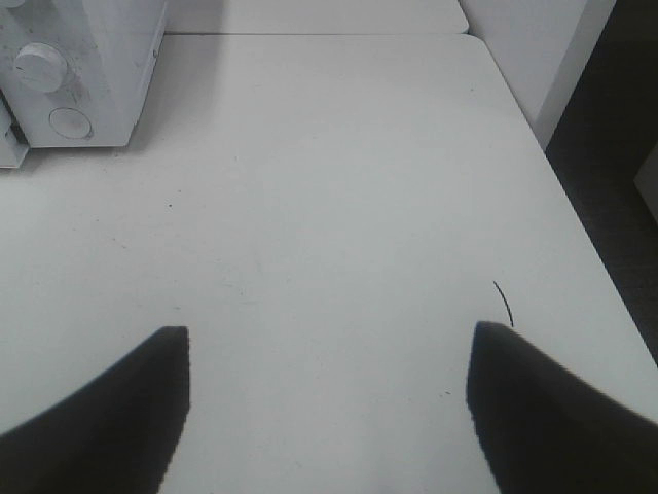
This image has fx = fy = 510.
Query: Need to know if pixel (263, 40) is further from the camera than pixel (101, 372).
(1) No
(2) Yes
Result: 2
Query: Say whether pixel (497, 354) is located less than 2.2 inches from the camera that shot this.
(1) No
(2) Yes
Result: 1
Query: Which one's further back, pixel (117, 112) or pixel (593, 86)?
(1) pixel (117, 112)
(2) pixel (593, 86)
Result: 2
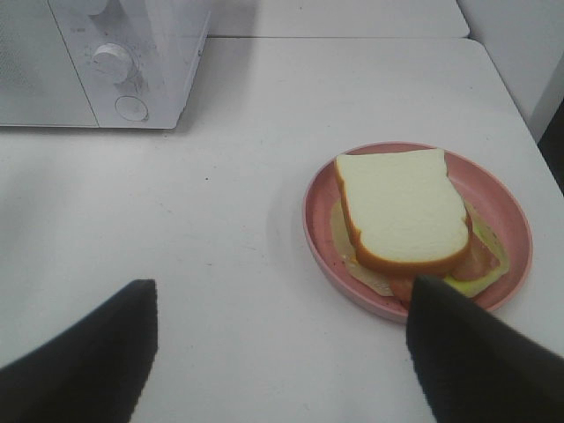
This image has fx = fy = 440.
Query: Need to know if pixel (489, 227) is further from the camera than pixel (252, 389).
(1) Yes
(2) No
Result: 1
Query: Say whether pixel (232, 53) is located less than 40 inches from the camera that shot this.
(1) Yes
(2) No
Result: 1
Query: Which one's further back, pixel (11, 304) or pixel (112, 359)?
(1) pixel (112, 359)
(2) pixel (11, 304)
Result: 2
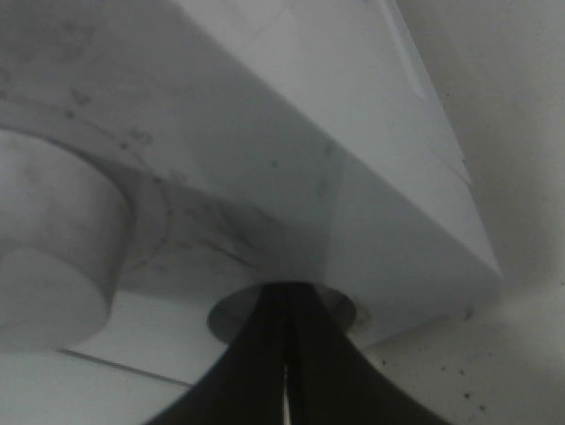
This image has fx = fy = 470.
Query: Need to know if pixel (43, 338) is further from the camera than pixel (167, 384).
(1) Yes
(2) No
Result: 2
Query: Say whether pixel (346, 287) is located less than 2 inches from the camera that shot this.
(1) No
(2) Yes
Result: 1
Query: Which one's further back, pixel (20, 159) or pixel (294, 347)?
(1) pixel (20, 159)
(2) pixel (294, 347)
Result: 2
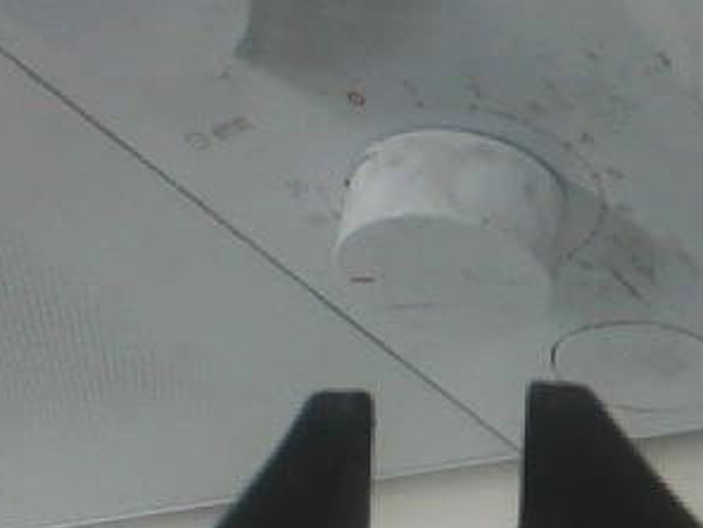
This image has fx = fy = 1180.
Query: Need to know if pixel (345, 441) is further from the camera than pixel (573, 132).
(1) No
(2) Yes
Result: 1
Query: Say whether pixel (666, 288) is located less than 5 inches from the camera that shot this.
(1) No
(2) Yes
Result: 1
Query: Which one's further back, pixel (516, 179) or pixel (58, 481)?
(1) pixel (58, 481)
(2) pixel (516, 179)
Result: 1
